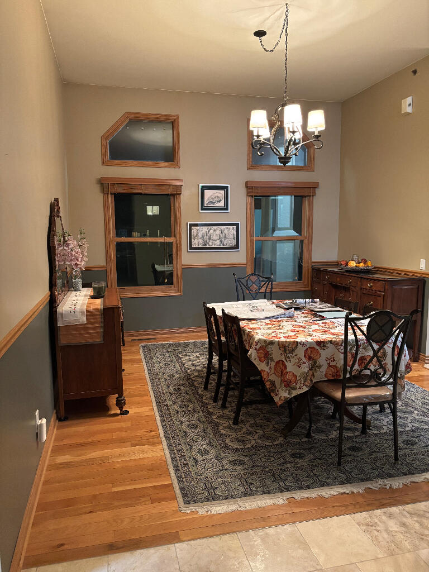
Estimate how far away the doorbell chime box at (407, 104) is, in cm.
507.6
